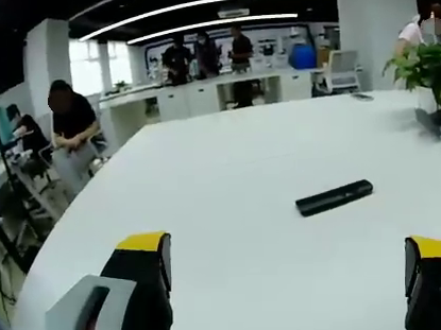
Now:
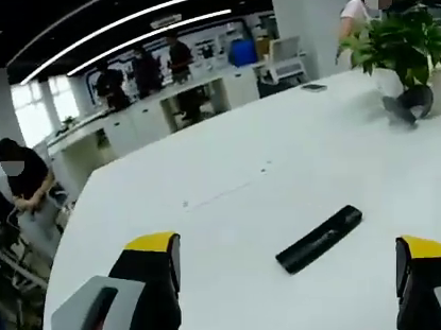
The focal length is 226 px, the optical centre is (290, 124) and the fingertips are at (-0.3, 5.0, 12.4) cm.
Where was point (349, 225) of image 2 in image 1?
[360, 193]
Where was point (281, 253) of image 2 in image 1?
[299, 199]
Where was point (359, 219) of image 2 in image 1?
[370, 191]
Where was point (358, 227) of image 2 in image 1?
[368, 197]
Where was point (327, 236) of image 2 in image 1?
[341, 196]
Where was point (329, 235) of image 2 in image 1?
[344, 196]
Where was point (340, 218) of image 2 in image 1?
[355, 187]
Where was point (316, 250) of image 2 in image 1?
[329, 204]
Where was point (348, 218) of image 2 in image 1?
[360, 188]
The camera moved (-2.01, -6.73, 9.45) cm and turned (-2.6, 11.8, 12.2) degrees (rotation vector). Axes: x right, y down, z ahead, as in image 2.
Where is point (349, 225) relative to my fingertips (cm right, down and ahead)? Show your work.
Same point in image 1: (360, 193)
Lens distortion: too large to triangulate
Estimated depth ≈ 31.4 cm
Right of the camera ≈ 9.0 cm
Down from the camera ≈ 15.6 cm
Offset = (right, down, depth) - fingertips = (9.0, 15.6, 31.4) - (-0.3, 5.0, 12.4) = (9.3, 10.6, 19.0) cm
Between the fingers? no
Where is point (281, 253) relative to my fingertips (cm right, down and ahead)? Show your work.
Same point in image 1: (299, 199)
Lens distortion: too large to triangulate
Estimated depth ≈ 29.0 cm
Right of the camera ≈ -1.4 cm
Down from the camera ≈ 18.8 cm
Offset = (right, down, depth) - fingertips = (-1.4, 18.8, 29.0) - (-0.3, 5.0, 12.4) = (-1.1, 13.8, 16.6) cm
Between the fingers? no
